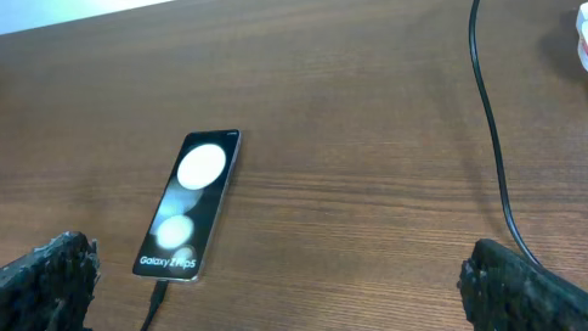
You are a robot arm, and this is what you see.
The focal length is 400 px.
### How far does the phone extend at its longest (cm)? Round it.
Approximately 16 cm.

